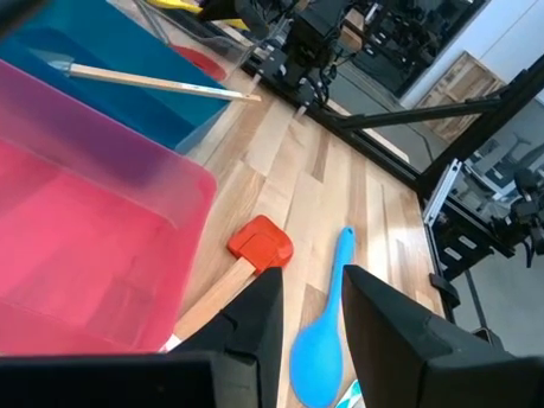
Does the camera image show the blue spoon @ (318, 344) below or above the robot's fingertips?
Below

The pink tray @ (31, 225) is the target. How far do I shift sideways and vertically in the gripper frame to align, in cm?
21 cm to the left and 5 cm down

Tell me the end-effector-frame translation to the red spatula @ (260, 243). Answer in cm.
4 cm to the left, 11 cm down and 29 cm forward

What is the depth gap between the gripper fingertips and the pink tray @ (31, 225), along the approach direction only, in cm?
18 cm

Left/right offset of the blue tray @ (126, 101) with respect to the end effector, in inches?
8 in to the left

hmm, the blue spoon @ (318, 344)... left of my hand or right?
Right

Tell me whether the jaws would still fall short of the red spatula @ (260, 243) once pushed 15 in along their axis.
No

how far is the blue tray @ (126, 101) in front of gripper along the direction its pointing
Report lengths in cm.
39 cm

